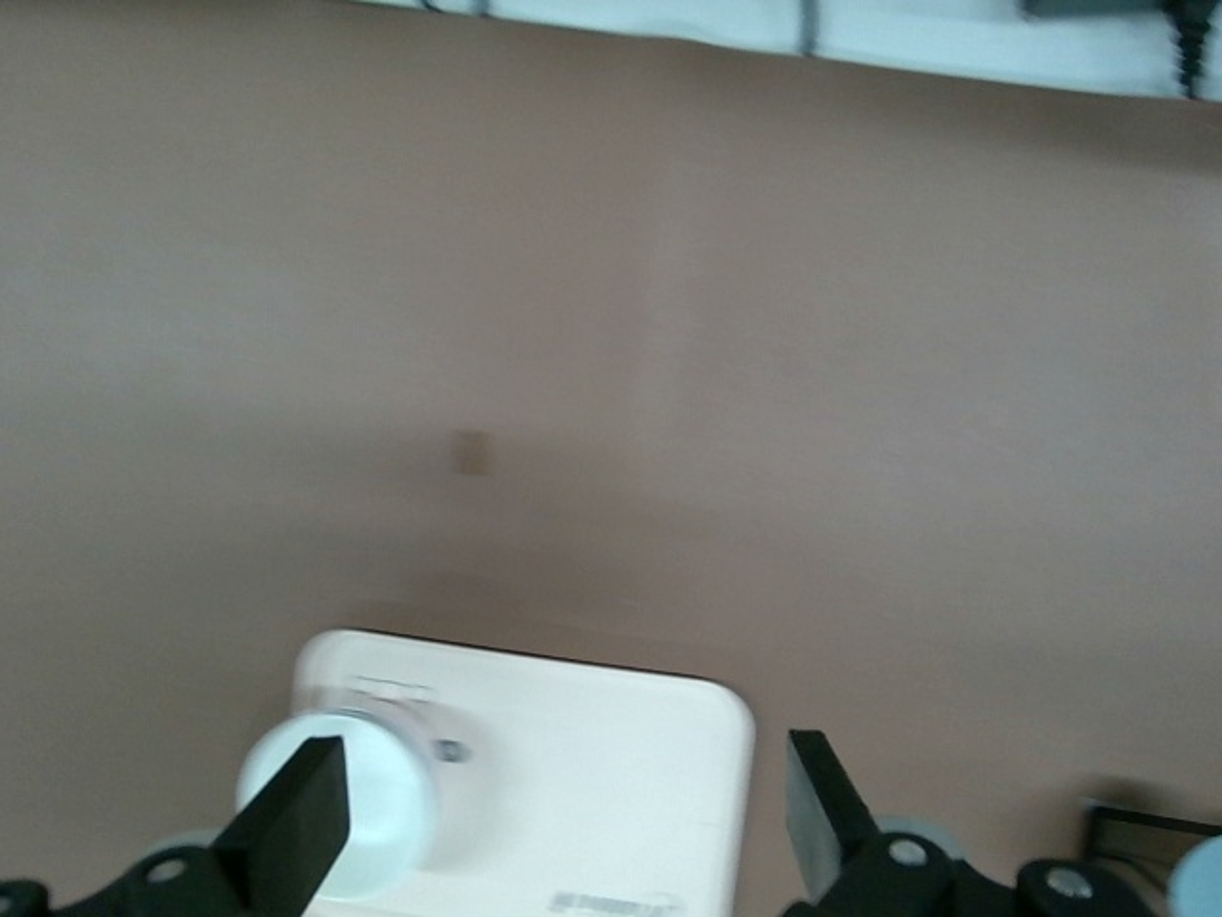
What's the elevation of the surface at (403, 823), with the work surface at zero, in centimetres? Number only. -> 3.0
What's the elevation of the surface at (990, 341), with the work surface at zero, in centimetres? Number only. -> 0.0
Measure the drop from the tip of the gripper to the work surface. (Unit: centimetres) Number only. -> 32.7
